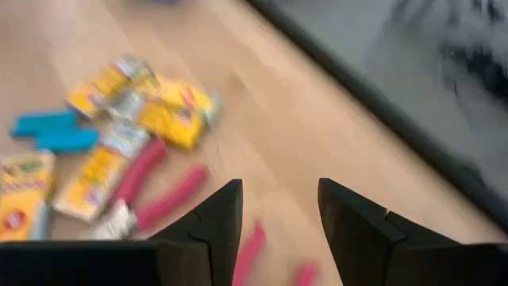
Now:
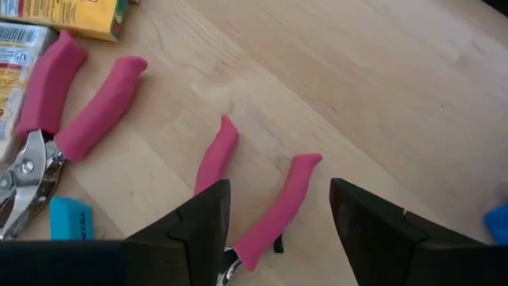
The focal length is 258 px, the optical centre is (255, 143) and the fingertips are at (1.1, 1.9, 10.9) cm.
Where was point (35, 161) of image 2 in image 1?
[120, 222]
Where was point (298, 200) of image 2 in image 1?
out of view
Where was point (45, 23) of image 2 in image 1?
[149, 130]
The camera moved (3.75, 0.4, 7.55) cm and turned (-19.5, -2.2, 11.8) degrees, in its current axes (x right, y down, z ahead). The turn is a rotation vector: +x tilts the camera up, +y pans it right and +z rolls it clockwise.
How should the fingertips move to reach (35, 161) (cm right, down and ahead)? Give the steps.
In image 1: (120, 222)
Lens distortion: small
Without the rotation = (120, 222) rotated by (19.5, 2.2, -11.8) degrees = (149, 155)
Disparity in x = 149 − 35 = 114 px
Pixels from centre = 149 − 255 = -106 px
Depth = (focal length × move right − pixels from centre × move ahead) ÷ disparity = (258 × 3.75 − (-106) × 7.55) ÷ 114 = (967.5 − (-800.3)) ÷ 114 = 1767.8 ÷ 114 = 15.5 cm
Right of the camera ≈ -13.4 cm
Down from the camera ≈ 1.1 cm
From the fingertips = (right, down, depth) − fingertips = (-13.4, 1.1, 15.5) − (1.1, 1.9, 10.9) = (-14.5, -0.8, 4.6) cm
Would the fingertips close on that exact spot? no
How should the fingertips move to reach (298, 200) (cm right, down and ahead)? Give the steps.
In image 1: out of view, so can't triangulate
Depth by eye ≈ 14.6 cm
Right of the camera = (x − centre x) × depth ÷ focal length = (298 − 255) × 14.6 ÷ 258 = 2.4 cm
Down from the camera = (y − centre y) × depth ÷ focal length = (200 − 143) × 14.6 ÷ 258 = 3.2 cm
From the fingertips = (right, down, depth) − fingertips = (2.4, 3.2, 14.6) − (1.1, 1.9, 10.9) = (1.3, 1.3, 3.7) cm
Would the fingertips close on that exact spot? no
